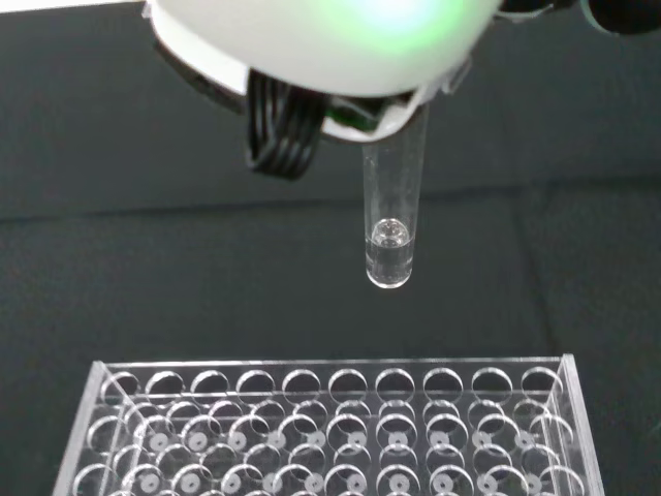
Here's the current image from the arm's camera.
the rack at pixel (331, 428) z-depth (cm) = 38
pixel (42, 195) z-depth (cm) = 54
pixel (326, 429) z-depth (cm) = 38
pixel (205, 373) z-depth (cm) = 40
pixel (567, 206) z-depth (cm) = 48
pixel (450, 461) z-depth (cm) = 36
